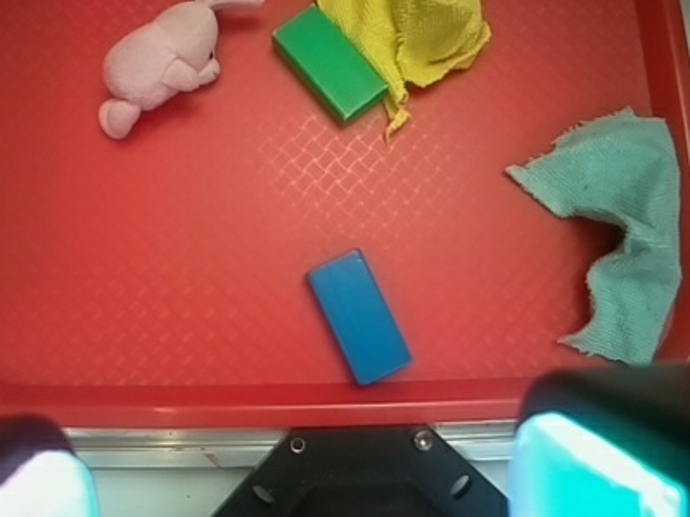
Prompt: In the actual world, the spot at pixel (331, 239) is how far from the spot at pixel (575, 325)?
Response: roughly 0.137m

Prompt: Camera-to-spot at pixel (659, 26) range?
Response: roughly 0.317m

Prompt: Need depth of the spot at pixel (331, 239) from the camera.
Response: roughly 0.300m

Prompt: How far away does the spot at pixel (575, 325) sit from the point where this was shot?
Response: roughly 0.308m

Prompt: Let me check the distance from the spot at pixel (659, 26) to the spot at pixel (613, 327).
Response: roughly 0.172m

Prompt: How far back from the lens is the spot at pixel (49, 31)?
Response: roughly 0.296m

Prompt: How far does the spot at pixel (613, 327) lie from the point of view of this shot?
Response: roughly 0.299m

